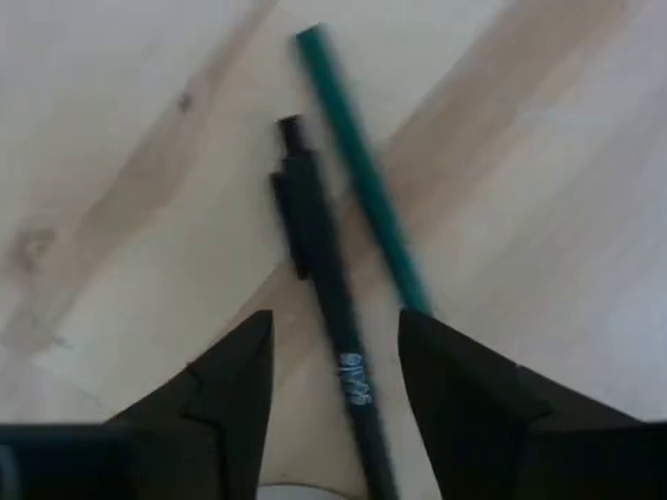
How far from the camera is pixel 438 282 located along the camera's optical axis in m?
0.145

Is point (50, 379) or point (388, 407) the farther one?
point (388, 407)

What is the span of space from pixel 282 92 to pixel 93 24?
4.8cm

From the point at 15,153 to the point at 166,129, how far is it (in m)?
0.039

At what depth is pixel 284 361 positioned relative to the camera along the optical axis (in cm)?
14.3

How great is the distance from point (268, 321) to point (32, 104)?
0.264 feet

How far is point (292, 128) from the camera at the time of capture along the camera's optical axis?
0.392 ft

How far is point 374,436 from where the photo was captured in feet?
0.498

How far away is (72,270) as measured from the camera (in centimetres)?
12.1

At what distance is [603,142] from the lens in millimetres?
141

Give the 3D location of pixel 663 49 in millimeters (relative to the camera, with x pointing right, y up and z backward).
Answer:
(93, 57, -135)

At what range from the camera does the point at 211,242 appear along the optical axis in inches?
4.98

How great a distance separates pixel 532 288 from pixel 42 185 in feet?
0.495

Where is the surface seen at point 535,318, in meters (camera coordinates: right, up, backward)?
(0.068, -0.023, -0.157)

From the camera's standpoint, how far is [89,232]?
0.119 metres

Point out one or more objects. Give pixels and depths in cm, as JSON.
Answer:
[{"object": "black pen", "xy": [341, 329], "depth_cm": 13.6}, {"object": "green pencil", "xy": [359, 165], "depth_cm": 12.6}]

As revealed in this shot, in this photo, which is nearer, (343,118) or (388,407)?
(343,118)

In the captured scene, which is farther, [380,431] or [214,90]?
[380,431]
